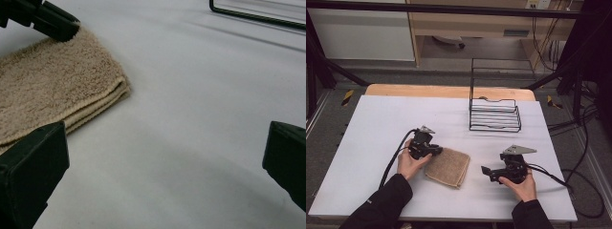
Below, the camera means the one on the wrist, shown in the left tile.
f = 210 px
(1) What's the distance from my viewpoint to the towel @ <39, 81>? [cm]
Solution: I'd say 18.4 cm.
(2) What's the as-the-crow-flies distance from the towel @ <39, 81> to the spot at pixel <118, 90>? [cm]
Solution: My estimate is 7.7 cm.
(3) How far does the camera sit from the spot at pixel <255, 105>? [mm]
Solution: About 148 mm.
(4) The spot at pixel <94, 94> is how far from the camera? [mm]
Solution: I'd estimate 165 mm.
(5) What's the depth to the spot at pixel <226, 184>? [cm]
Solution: That's 12.3 cm.
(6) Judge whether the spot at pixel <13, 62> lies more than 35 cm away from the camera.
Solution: Nope
